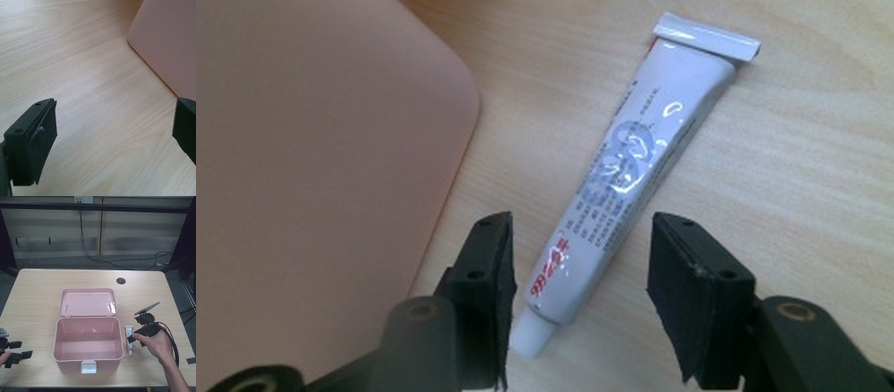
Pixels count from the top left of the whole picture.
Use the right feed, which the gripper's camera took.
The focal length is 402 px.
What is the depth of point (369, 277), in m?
0.136
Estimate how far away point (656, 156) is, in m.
0.130
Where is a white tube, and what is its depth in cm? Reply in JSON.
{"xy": [625, 176], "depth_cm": 13.2}
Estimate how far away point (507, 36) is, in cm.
15.8
